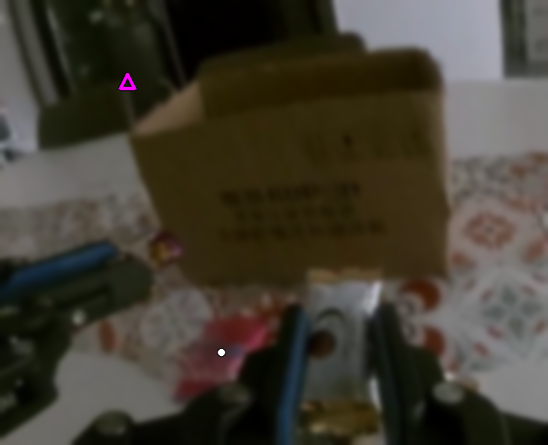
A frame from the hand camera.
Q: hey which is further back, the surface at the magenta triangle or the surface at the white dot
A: The surface at the magenta triangle.
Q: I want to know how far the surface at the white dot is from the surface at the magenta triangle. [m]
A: Around 1.839 m.
